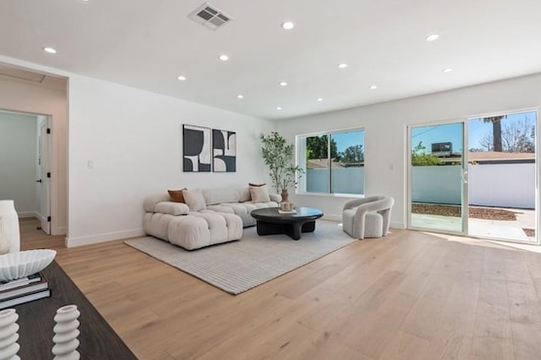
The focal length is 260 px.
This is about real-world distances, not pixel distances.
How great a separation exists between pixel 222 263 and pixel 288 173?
431 cm

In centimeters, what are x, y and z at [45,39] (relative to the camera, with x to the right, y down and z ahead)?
(-252, -158, 290)

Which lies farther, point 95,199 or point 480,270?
point 95,199

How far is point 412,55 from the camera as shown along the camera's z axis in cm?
324

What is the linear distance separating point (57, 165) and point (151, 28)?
12.0 ft

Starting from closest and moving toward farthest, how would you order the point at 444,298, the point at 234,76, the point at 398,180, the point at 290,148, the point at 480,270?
1. the point at 444,298
2. the point at 480,270
3. the point at 234,76
4. the point at 398,180
5. the point at 290,148

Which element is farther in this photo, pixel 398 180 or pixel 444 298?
pixel 398 180

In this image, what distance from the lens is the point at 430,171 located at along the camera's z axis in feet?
16.2

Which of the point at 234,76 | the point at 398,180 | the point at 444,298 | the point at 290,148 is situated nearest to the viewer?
the point at 444,298

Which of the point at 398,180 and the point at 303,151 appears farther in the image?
the point at 303,151

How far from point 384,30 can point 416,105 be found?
2.86 metres

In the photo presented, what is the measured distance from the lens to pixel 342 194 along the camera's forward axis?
629 cm

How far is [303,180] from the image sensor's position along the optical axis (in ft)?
23.5

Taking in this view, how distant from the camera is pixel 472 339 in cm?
173

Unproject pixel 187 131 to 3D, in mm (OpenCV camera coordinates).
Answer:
(-1716, -1003, 5349)

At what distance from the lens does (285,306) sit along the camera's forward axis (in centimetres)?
217

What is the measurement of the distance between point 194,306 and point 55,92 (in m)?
4.91

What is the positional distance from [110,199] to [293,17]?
3937 mm

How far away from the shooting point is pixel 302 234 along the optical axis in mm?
4620

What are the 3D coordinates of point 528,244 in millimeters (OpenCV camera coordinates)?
(4004, 997, 3960)

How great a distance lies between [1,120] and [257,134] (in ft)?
19.9

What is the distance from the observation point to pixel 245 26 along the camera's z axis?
2607mm

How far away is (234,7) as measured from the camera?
7.57 feet
